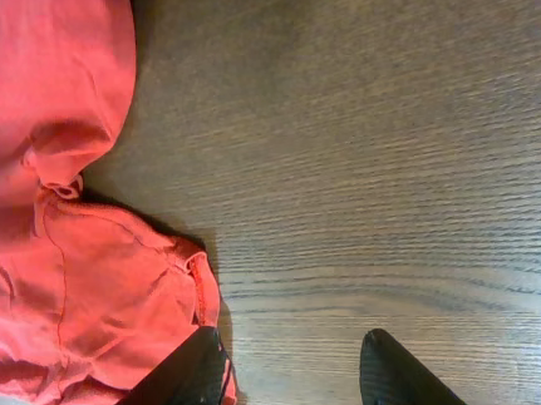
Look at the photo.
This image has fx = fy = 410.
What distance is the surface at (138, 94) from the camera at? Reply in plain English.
I'd estimate 21.0 cm.
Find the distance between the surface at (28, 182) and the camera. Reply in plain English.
Roughly 25.5 cm from the viewpoint.
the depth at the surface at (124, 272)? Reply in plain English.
It's roughly 25.6 cm from the lens.
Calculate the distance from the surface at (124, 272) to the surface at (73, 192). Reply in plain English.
About 5.7 cm apart.
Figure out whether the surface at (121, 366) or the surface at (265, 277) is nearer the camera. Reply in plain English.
Should be the surface at (265, 277).
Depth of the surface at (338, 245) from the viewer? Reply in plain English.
About 19.5 cm from the camera.
